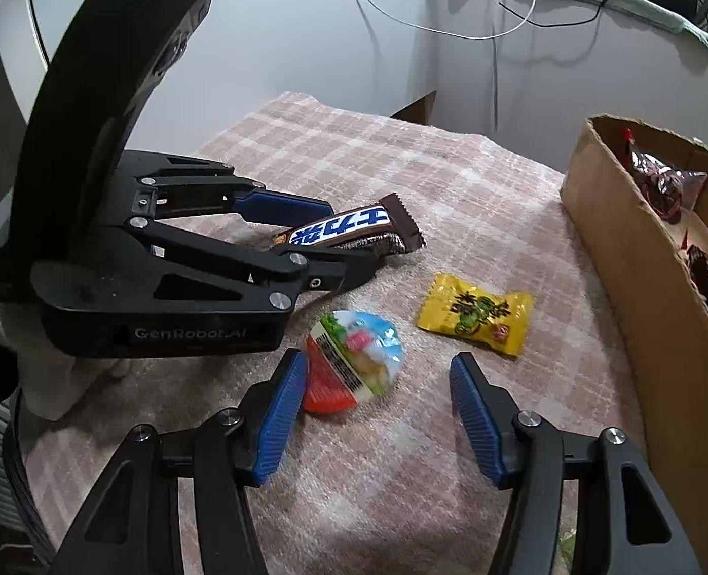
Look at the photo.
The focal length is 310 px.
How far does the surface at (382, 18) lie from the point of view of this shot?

0.356 metres.

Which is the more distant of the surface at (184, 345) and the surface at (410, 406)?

The surface at (410, 406).

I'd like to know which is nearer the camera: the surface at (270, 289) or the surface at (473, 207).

The surface at (270, 289).

